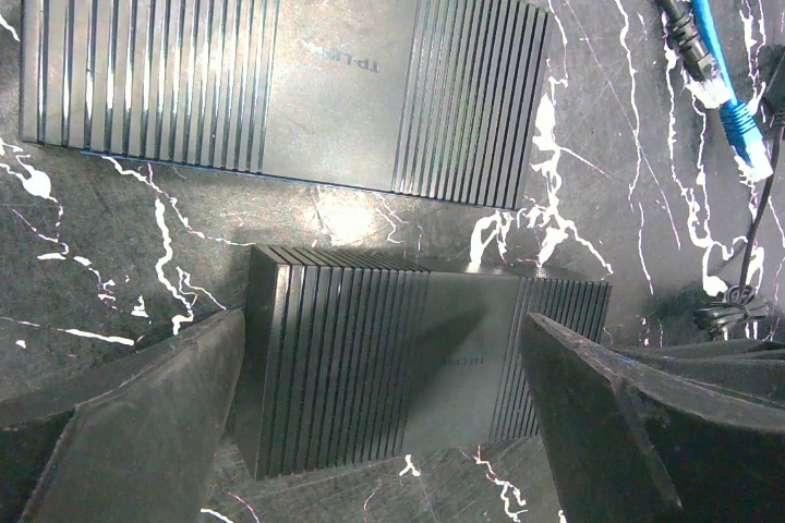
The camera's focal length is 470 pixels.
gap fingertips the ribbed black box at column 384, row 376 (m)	0.02
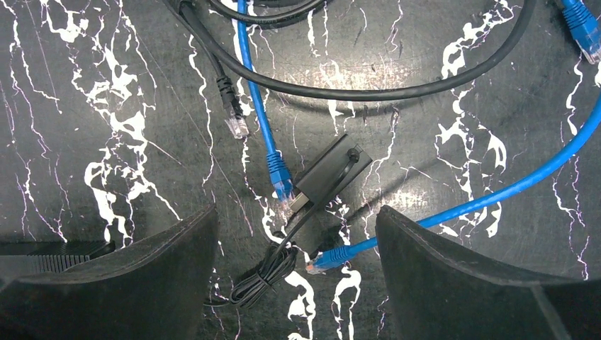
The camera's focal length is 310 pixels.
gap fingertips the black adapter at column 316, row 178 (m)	0.06
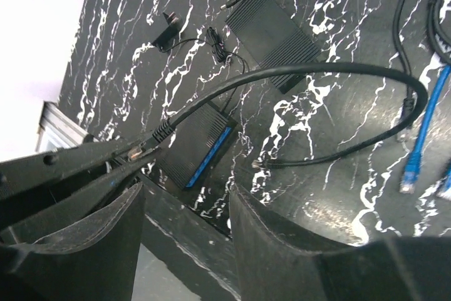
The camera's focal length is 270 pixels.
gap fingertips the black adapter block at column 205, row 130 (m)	0.27
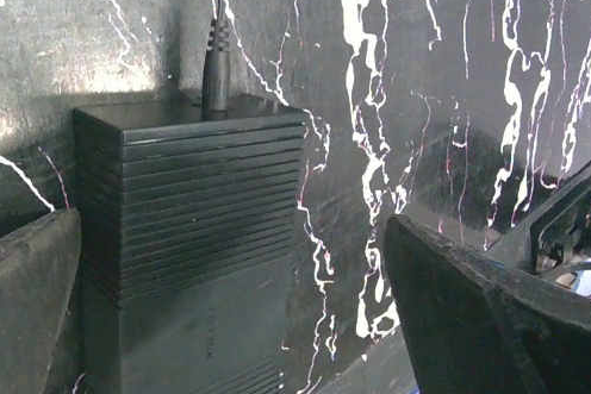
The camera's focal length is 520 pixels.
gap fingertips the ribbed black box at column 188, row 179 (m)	0.02
